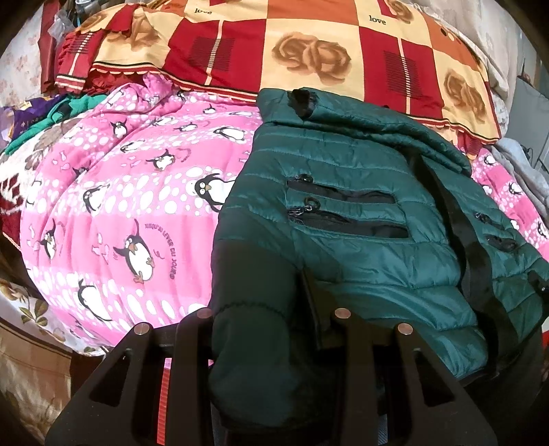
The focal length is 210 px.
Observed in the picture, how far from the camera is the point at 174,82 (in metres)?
0.41

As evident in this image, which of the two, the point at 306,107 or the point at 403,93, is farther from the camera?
the point at 403,93

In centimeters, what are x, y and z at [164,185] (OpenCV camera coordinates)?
(-11.7, -4.3, 20.6)

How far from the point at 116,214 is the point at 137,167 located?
0.09 m

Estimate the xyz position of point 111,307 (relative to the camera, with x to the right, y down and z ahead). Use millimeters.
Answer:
(-158, 81, 152)

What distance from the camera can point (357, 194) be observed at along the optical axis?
0.18 metres

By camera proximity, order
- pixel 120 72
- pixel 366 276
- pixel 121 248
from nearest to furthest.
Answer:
pixel 366 276 < pixel 121 248 < pixel 120 72

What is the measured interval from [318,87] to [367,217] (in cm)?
43.8

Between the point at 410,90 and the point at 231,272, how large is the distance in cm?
64.9

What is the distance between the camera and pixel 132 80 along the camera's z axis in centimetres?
33.0

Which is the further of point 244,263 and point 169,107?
point 169,107

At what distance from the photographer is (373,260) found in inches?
5.30

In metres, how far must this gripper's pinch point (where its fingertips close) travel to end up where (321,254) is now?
0.04

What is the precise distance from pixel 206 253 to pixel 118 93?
17.59 inches

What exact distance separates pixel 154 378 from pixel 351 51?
2.198ft

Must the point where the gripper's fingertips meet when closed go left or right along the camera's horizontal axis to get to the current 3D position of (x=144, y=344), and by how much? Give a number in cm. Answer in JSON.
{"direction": "left", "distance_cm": 4.6}

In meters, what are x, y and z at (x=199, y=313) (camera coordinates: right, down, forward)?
(-0.031, 0.038, 0.081)

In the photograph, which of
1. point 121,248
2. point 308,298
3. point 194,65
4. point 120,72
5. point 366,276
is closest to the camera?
point 308,298

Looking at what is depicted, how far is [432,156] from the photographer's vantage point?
0.27 m

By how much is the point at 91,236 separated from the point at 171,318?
0.14 meters

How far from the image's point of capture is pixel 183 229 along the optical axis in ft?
0.58

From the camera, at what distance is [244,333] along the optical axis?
0.07 meters

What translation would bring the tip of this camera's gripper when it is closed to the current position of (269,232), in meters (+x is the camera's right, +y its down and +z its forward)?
(-0.002, -0.030, 0.002)

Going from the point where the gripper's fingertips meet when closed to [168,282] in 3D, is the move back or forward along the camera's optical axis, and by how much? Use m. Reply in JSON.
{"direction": "forward", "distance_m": 0.027}

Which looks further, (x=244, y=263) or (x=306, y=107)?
(x=306, y=107)

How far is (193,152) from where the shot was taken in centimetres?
25.1

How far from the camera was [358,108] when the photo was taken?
255 millimetres
